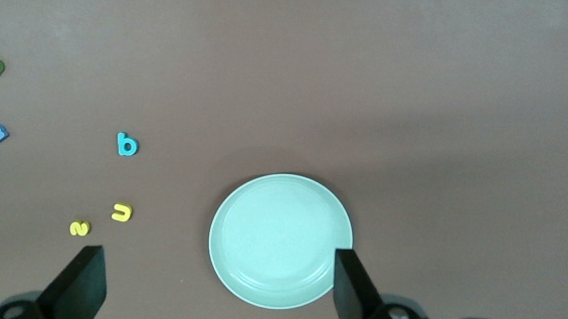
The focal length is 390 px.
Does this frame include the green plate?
yes
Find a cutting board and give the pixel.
can't see any cutting board
